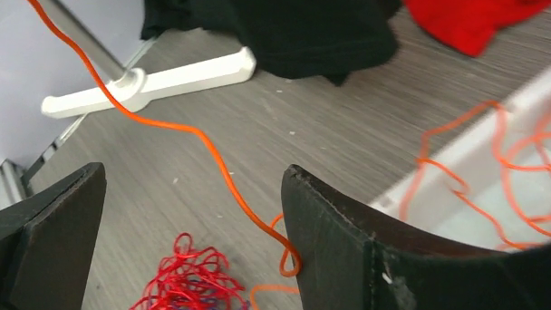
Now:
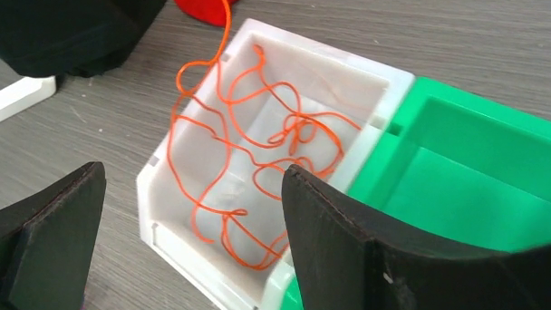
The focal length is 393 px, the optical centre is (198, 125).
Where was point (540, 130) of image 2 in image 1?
out of view
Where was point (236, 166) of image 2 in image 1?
[462, 228]
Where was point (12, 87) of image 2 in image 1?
[208, 63]
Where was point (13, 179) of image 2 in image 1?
[188, 154]
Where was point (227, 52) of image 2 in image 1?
[516, 100]
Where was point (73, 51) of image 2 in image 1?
[330, 59]
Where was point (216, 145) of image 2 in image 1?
[451, 200]
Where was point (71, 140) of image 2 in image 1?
[256, 133]
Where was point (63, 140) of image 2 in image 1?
[248, 131]
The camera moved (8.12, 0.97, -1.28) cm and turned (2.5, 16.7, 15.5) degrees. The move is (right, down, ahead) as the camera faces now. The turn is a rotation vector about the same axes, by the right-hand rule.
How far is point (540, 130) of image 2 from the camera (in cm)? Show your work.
Same point in image 1: out of view, so can't triangulate
Depth by eye ≈ 18.3 cm
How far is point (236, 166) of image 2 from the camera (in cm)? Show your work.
Same point in image 1: (462, 228)
Lens distortion: small
Corrected for the turn = (462, 228) rotated by (-2.5, -16.7, -15.5) degrees = (339, 180)
Parallax in x = 339 − 236 = 103 px
Pixels from centre = 339 − 198 = 141 px
Depth = (focal length × move right − pixels from centre × move ahead) ÷ parallax = (393 × 8.12 − 141 × (-1.28)) ÷ 103 = (3191.16 − (-180.48)) ÷ 103 = 3371.64 ÷ 103 = 32.7 cm
